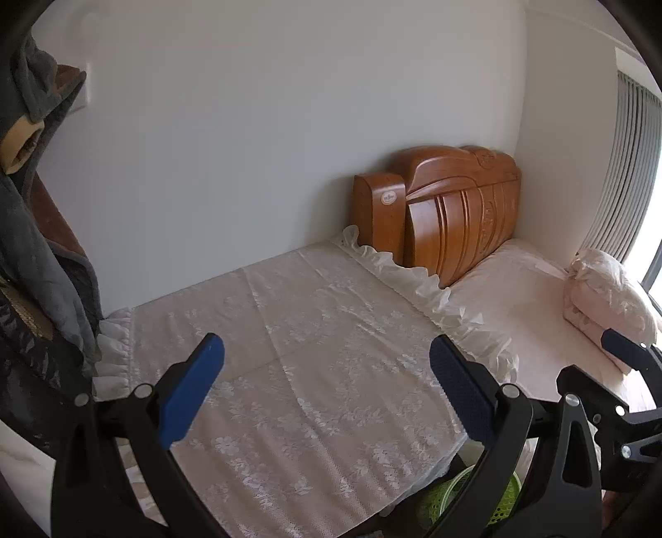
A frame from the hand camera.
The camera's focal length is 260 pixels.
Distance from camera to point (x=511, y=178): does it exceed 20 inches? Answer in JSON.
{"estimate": true}
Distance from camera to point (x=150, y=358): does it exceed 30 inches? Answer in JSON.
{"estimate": false}
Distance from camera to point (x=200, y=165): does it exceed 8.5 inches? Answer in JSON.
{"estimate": true}
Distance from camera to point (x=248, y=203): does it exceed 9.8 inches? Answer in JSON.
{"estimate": true}
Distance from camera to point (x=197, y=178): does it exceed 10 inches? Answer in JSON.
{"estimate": true}
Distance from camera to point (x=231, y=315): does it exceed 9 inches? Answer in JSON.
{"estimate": true}
